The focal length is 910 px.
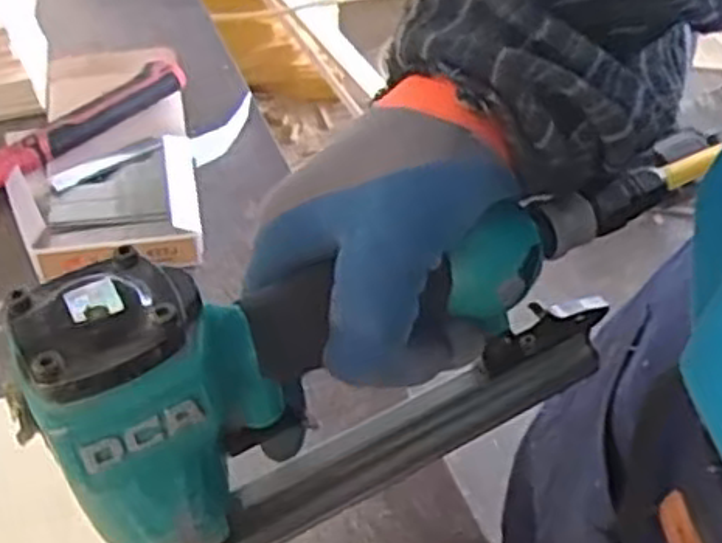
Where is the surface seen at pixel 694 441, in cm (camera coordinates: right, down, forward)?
(13.3, 6.8, 36.4)

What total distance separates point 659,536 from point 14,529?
11.43 inches

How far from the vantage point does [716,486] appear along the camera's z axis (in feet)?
1.153

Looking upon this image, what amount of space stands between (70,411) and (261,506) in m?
0.122

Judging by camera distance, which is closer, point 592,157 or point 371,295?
point 371,295

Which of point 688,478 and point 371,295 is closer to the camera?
point 371,295

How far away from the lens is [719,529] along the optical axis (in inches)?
13.71

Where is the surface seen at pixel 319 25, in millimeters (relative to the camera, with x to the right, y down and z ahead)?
(-85, -500, 1833)

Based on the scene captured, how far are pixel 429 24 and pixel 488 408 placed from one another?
172 millimetres

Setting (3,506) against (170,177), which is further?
(170,177)

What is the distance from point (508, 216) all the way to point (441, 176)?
0.046 m

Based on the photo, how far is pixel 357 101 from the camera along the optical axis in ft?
6.574

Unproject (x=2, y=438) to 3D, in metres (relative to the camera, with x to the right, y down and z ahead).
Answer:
(-0.180, 0.084, 0.452)

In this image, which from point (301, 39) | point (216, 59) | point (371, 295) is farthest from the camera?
point (301, 39)

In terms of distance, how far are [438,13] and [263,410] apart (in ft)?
0.528

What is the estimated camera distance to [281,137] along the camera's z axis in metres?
1.948

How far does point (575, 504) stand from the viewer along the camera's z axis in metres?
0.530

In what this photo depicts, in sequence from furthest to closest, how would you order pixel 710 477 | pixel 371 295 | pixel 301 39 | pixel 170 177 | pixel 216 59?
pixel 301 39
pixel 216 59
pixel 170 177
pixel 710 477
pixel 371 295

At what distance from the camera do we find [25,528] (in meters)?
0.418

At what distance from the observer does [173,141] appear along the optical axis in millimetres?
744

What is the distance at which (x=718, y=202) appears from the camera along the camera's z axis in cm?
37.1

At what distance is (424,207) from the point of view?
31.2 cm

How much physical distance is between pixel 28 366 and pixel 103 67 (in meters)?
0.639
